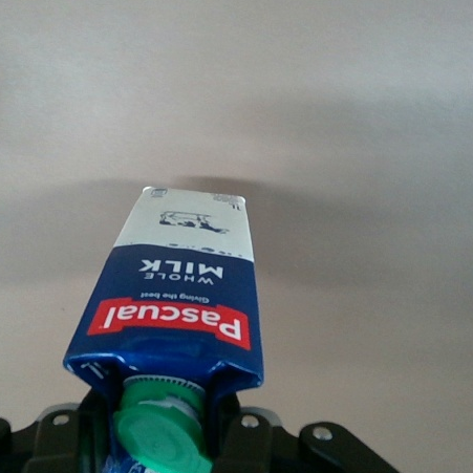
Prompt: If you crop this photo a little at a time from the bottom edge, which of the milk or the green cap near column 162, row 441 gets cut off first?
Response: the green cap

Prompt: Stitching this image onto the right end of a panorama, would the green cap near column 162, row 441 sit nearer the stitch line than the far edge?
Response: yes

